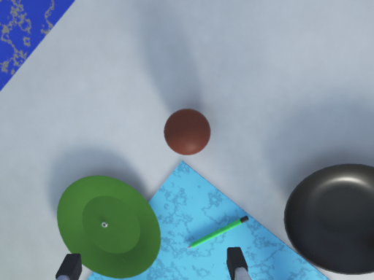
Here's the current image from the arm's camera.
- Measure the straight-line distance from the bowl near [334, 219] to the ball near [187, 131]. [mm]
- 281 mm
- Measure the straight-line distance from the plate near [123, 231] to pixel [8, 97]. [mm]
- 347 mm
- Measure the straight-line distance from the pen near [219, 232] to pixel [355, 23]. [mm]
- 389 mm
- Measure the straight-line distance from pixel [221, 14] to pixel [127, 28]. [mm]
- 157 mm
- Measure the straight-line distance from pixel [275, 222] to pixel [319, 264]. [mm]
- 90 mm
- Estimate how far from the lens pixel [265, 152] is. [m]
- 0.499 m
